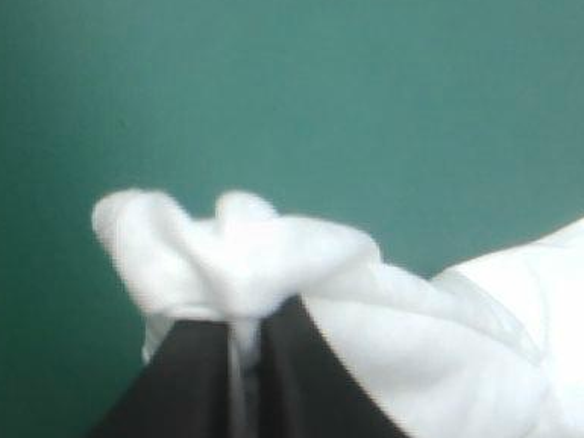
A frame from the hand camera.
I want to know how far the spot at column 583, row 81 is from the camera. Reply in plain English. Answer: I'd say 26.6 centimeters.
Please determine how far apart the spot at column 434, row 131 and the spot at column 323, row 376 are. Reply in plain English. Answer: roughly 18.2 centimeters
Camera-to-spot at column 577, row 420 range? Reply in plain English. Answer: The spot at column 577, row 420 sits about 22.0 centimeters away.
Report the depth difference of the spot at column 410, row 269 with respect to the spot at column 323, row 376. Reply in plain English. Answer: 15.8 centimeters farther.
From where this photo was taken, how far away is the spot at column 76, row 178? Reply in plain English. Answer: I'd say 25.4 centimeters.
